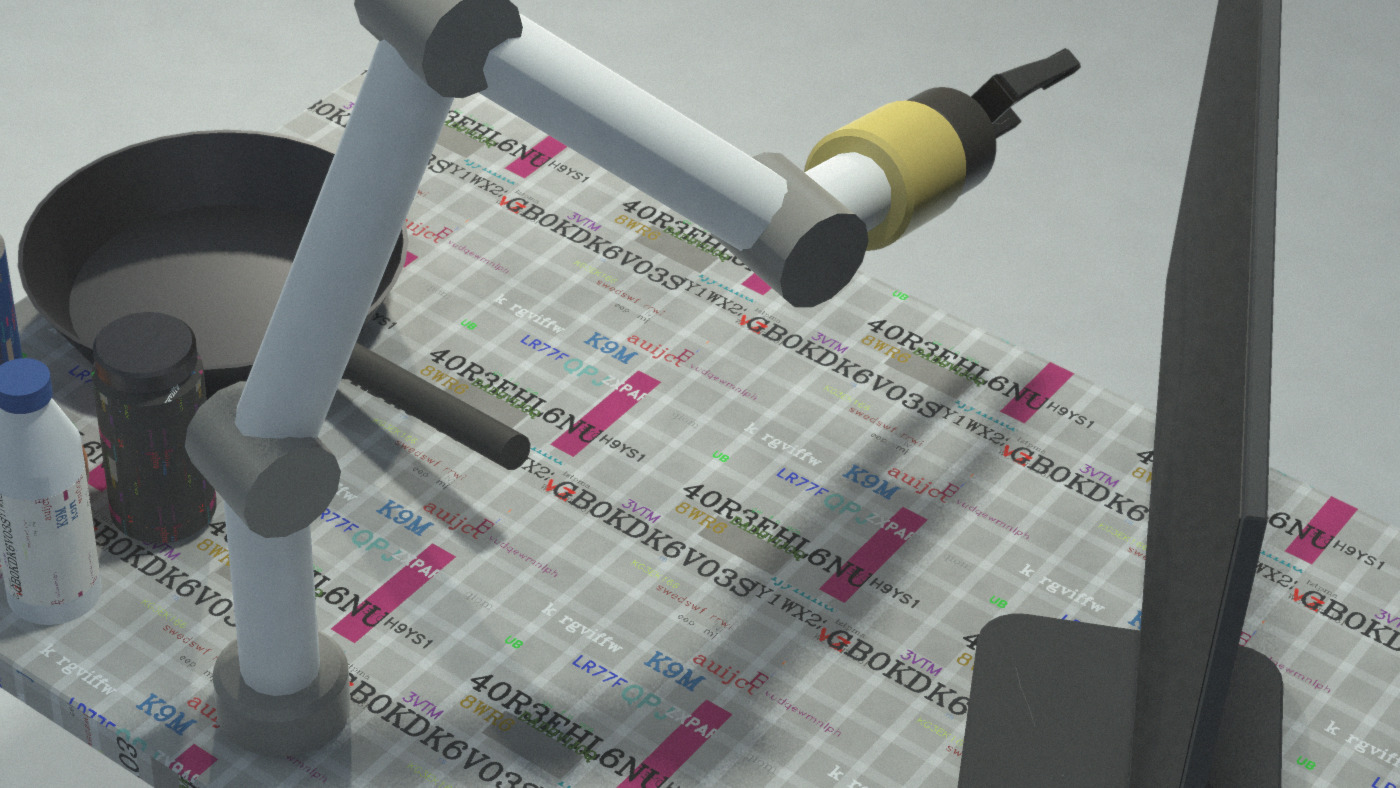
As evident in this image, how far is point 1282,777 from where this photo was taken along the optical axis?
154.1 centimetres

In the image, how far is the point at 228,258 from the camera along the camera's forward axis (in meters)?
1.83

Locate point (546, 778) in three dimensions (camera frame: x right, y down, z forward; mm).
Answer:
(-82, 204, 1520)

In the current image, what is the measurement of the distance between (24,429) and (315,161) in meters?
0.40

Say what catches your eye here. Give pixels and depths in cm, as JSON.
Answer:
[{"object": "jar", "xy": [150, 426], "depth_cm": 157.5}]

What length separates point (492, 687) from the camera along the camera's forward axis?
5.144 ft

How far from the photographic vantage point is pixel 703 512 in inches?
66.09

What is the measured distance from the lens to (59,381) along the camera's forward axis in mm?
1744

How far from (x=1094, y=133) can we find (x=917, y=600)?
1.55 metres

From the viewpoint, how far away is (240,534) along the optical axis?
1.44 metres

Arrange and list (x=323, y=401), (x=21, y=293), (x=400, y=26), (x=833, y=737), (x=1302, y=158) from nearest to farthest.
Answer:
(x=400, y=26) → (x=323, y=401) → (x=833, y=737) → (x=21, y=293) → (x=1302, y=158)

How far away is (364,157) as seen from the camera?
4.394 feet

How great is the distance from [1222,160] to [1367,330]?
5.176 feet

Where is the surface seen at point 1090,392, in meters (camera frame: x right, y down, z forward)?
(0.242, -0.001, 1.773)

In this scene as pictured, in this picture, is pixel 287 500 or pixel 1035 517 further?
pixel 1035 517

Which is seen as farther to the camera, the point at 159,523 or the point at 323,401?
the point at 159,523

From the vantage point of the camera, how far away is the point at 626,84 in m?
1.36

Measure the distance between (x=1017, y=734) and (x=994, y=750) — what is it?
0.059 feet
